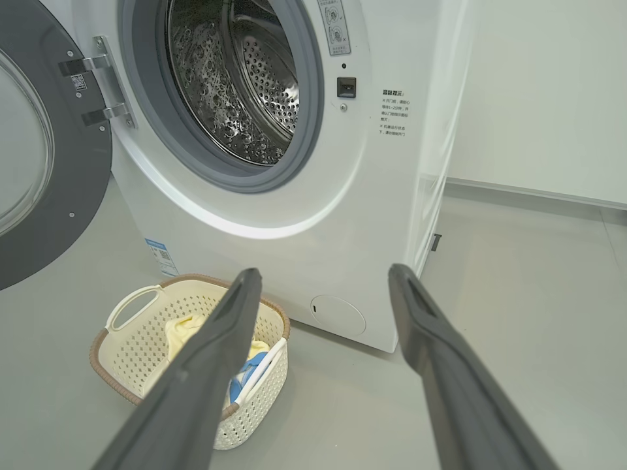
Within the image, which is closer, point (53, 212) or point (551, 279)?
point (53, 212)

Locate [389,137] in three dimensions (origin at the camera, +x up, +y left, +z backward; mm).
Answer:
(105, -81, -348)

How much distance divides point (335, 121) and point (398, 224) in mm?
146

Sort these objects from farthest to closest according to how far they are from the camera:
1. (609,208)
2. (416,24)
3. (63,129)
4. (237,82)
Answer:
(609,208) → (237,82) → (63,129) → (416,24)

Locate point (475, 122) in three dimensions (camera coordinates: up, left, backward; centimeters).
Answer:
(30.6, -43.8, -86.9)

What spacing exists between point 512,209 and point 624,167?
27.8cm

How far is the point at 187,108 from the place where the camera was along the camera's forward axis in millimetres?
562

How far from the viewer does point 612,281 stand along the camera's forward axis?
701 mm

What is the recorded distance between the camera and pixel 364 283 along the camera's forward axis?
1.629 feet

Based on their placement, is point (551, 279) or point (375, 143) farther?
point (551, 279)

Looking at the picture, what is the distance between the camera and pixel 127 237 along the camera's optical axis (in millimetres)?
983

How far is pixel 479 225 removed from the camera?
0.906 metres

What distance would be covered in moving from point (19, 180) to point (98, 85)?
17.5cm

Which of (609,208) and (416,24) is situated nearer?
(416,24)

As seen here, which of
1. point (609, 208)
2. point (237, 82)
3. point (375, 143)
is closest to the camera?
point (375, 143)

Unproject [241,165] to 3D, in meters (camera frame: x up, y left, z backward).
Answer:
(0.111, 0.115, -0.528)

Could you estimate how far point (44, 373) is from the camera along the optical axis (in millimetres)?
625

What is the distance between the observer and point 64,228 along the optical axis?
51.5 centimetres

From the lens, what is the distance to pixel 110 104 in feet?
1.688

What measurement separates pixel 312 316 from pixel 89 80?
514 mm

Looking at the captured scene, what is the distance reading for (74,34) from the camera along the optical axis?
1.543 ft

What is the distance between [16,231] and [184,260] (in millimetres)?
288

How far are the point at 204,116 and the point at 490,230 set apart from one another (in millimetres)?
768
